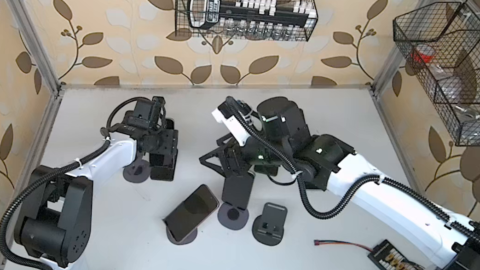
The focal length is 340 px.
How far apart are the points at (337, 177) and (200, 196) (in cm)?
38.7
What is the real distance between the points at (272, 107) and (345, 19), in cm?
64.6
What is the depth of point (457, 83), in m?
0.80
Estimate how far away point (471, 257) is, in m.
0.41
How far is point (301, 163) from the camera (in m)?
0.55
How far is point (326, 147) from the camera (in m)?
0.55
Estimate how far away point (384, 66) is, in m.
1.18
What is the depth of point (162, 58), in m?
1.18
